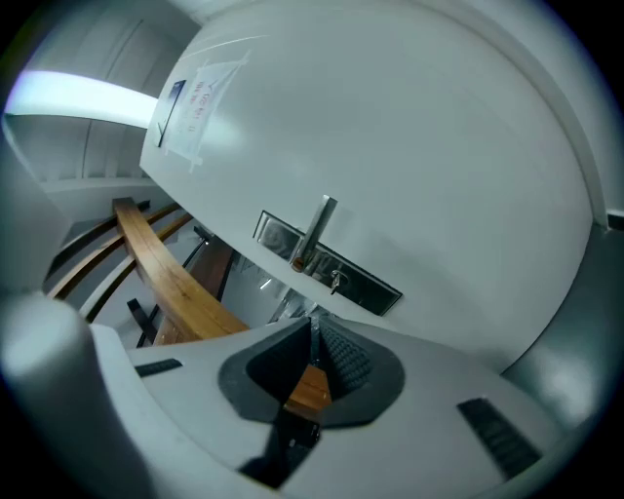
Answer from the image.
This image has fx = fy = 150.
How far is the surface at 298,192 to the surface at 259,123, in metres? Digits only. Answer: 0.181
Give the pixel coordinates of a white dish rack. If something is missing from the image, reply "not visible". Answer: not visible
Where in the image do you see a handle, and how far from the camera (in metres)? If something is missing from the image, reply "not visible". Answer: 318,232, 0.212 metres
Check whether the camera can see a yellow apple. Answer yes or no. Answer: No
